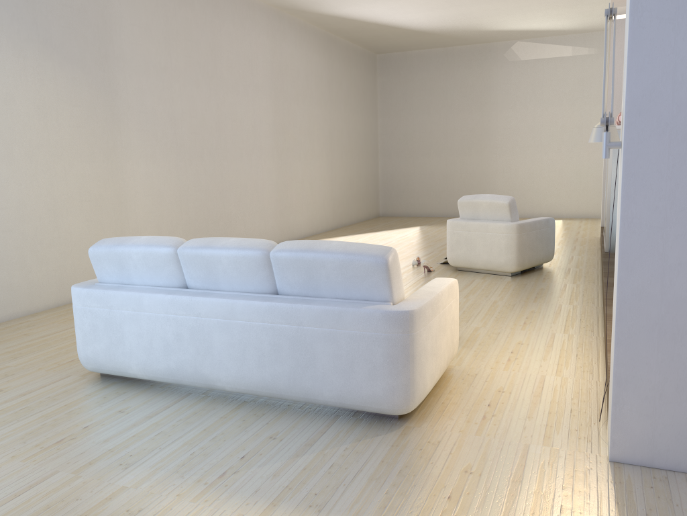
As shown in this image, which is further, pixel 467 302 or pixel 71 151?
pixel 71 151

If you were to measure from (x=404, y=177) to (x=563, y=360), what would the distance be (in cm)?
995

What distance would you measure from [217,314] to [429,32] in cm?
939

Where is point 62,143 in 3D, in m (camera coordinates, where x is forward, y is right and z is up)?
(5.51, -2.60, 1.06)

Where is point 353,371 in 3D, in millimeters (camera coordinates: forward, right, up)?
(2835, 46, -542)

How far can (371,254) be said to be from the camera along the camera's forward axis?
2.81 metres

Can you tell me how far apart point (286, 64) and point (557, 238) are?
16.5 feet

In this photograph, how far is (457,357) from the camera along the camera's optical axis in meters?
3.78

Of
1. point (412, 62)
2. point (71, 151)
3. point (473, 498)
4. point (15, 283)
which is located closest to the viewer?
point (473, 498)

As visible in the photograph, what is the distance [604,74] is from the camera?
247cm

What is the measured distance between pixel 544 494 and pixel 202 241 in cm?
206

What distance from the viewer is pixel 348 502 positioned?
2207 millimetres

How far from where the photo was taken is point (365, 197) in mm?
12779

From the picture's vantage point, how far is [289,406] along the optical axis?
3098 millimetres

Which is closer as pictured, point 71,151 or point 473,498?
point 473,498

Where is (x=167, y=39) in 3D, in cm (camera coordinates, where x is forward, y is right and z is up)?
(678, -201, 248)

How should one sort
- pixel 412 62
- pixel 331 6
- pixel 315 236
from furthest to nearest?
pixel 412 62
pixel 315 236
pixel 331 6

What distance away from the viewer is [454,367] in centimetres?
360

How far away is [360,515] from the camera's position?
212cm

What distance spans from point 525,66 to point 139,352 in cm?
1083

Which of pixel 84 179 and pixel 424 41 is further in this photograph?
pixel 424 41

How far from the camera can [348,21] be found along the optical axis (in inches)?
395

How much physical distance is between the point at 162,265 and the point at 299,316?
923 mm
